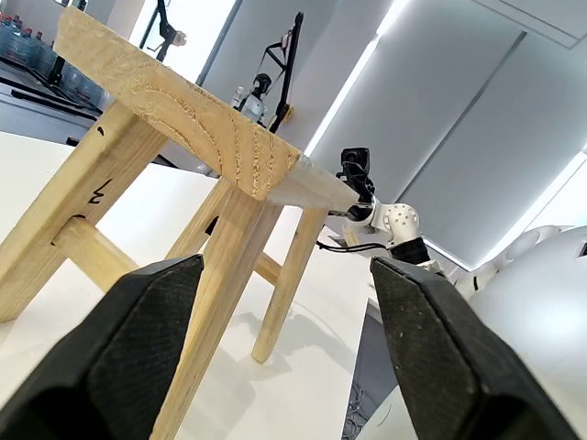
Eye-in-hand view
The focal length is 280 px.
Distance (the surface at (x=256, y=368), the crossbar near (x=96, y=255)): 8.3 inches
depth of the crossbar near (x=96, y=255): 7.7 inches
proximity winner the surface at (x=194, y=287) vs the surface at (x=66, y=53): the surface at (x=194, y=287)
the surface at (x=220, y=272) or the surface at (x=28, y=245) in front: the surface at (x=220, y=272)
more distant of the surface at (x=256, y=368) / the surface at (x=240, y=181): the surface at (x=256, y=368)
